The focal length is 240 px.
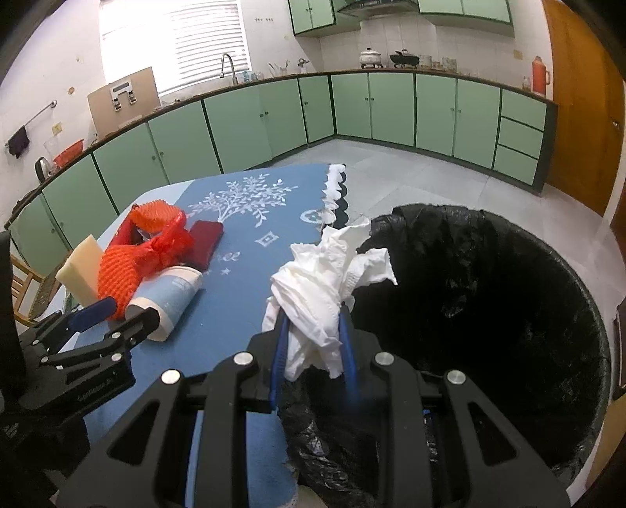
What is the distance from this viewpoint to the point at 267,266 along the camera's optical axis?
25.1cm

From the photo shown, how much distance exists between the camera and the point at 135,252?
212mm

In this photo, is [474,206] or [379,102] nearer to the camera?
[474,206]

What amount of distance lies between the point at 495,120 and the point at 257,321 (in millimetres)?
1943

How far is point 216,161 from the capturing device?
1603 mm

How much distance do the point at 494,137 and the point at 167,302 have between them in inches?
79.19

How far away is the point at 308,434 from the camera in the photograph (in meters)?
0.11

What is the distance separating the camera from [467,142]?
1.42 meters

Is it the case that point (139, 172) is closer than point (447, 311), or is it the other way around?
point (447, 311)

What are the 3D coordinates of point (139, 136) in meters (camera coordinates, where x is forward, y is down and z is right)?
(1.095, -0.772, -1.126)

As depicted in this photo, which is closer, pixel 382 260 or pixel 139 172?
pixel 382 260

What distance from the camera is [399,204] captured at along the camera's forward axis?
4.048 ft

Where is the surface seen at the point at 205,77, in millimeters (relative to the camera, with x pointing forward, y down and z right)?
(1559, -1614, -985)

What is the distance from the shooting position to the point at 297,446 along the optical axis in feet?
0.34

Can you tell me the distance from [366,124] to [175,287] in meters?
2.31

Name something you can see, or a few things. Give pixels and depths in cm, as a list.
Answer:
- black liner [488,313]: 25.8 cm

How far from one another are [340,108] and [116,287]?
247.0 cm

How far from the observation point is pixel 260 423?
13.3cm
